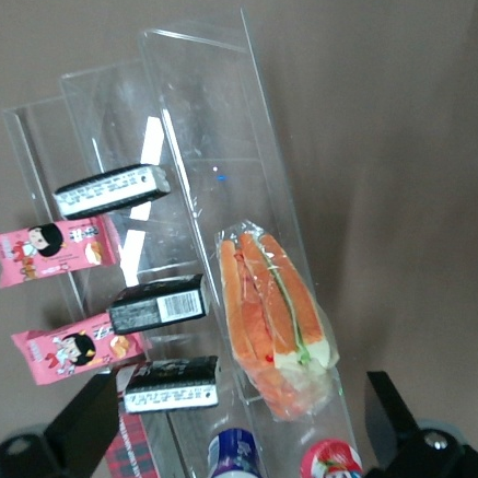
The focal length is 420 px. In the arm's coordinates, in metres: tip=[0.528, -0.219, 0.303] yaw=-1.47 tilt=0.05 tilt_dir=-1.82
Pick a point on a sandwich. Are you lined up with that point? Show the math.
Sandwich: pixel (272, 325)
Spot straight below the gripper: (248, 295)
Offset right in the image ≈ 0.013 m
Offset up in the image ≈ -0.009 m
Image right, in the arm's axes = (cos(yaw), sin(yaw)) = (cos(-1.47), sin(-1.47)) = (0.101, -0.995)
Image up, in the arm's axes = (-sin(yaw), cos(yaw)) = (0.995, 0.101)
Move = offset right × image right + offset up × image up = 0.013 × (0.101, -0.995) + (-0.009) × (0.995, 0.101) = (-0.008, -0.014) m
Target = tip + move = (0.528, -0.219) + (-0.008, -0.014) = (0.520, -0.233) m
Distance to move = √((-0.008)² + (-0.014)²) = 0.016 m
Lined up (within 0.02 m)? 0.016 < 0.02, so yes
